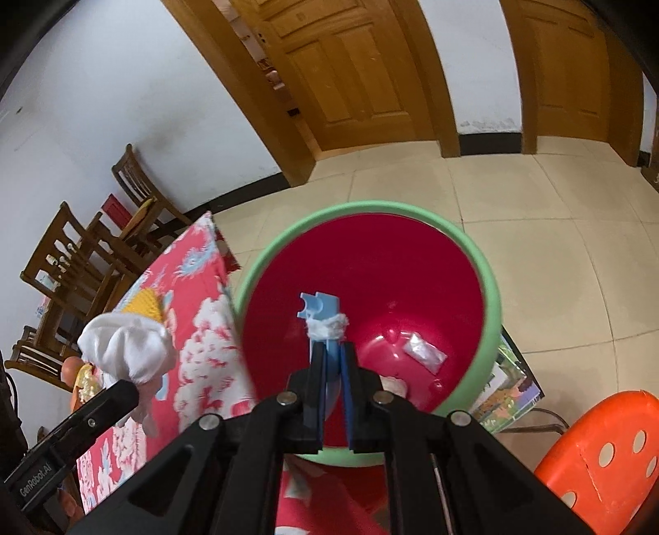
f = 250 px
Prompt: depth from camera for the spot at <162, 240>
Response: Maybe 195.2 centimeters.

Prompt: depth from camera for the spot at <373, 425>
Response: Maybe 7.1 centimeters.

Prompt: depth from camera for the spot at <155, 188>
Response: Maybe 141.9 centimeters.

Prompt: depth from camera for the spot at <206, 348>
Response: Maybe 21.3 centimeters.

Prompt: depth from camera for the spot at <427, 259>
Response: Maybe 25.9 centimeters.

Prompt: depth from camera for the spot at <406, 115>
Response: Maybe 110.8 centimeters.

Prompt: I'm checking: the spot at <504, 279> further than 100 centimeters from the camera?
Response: No

